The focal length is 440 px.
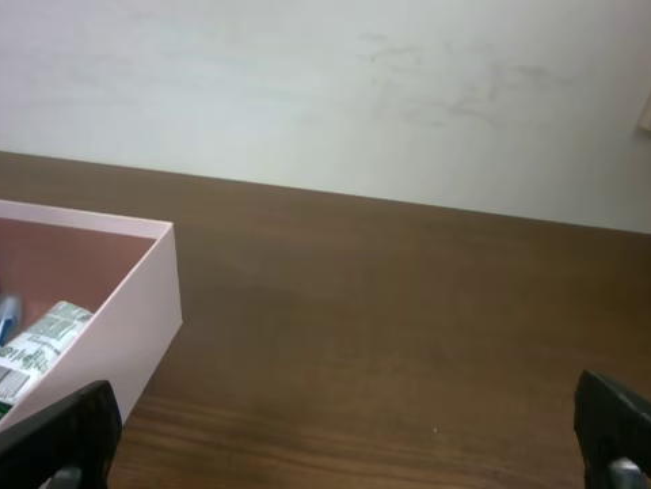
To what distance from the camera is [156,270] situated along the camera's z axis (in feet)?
0.973

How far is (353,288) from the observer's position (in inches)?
16.84

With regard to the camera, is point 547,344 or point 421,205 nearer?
point 547,344

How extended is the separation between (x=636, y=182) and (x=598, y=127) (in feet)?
0.323

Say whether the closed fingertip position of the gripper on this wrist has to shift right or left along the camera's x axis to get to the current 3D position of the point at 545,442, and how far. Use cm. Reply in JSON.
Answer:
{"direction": "right", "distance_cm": 14.7}

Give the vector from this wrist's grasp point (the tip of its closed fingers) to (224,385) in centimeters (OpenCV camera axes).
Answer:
(-7.2, 6.4, 21.5)

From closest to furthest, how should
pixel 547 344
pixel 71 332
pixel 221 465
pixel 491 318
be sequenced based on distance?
1. pixel 221 465
2. pixel 71 332
3. pixel 547 344
4. pixel 491 318

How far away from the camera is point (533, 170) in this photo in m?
0.580

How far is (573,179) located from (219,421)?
53.4cm

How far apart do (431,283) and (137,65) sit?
46.6 centimetres

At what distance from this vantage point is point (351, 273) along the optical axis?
1.476ft

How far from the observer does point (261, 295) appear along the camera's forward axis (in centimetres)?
40.3

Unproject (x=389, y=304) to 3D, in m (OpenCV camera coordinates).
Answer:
(0.060, 0.056, 0.409)

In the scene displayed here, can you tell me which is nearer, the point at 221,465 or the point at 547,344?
the point at 221,465

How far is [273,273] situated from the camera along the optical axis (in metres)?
0.437

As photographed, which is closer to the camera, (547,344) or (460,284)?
(547,344)

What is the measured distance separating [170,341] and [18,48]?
502 millimetres

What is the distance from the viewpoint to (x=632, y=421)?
0.230 ft

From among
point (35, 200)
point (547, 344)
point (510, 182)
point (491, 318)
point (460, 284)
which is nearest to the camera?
point (547, 344)

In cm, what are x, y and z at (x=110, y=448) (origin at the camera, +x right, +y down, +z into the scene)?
(-4.3, 4.1, 8.7)

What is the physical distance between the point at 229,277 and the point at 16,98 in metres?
0.456

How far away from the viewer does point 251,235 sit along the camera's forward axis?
49.9 centimetres

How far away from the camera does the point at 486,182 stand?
597mm

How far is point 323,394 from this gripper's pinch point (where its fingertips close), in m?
0.227

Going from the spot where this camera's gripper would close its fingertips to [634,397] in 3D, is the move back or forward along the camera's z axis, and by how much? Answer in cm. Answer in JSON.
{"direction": "back", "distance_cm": 1.9}

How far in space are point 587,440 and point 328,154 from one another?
1.800ft

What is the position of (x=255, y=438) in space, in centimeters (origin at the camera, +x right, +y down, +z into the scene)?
(-4.4, 12.1, 27.5)
